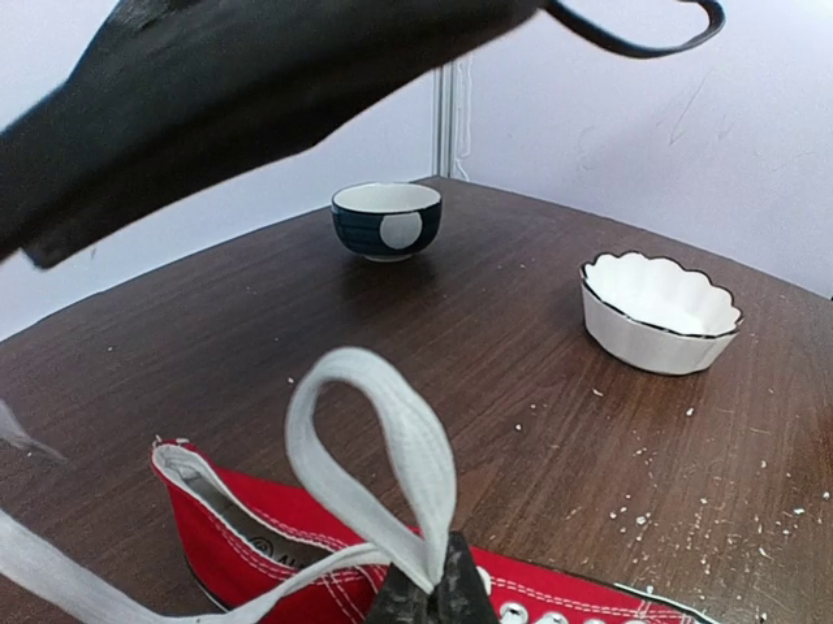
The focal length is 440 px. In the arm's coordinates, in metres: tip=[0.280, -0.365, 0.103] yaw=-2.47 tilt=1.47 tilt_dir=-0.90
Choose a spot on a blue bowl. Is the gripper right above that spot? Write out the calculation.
Blue bowl: at (385, 221)
Spot straight below the gripper: below the picture
Gap right in the picture ~ -0.042 m
Gap up in the picture ~ 0.330 m
Picture right, in the arm's axes = (cos(yaw), sin(yaw)) = (cos(-2.47), sin(-2.47)) = (-0.783, -0.622)
Picture up, in the arm's axes = (-sin(yaw), cos(yaw)) = (0.622, -0.783)
Move = gap right * picture right + gap up * picture up = -0.042 * (-0.783, -0.622) + 0.330 * (0.622, -0.783) = (0.238, -0.232) m
Target = tip + move = (0.280, -0.365) + (0.238, -0.232) = (0.518, -0.597) m
Distance to move = sqrt(0.238**2 + (-0.232)**2) = 0.332 m
Lined up (within 0.02 m)? 0.332 >= 0.02, so no
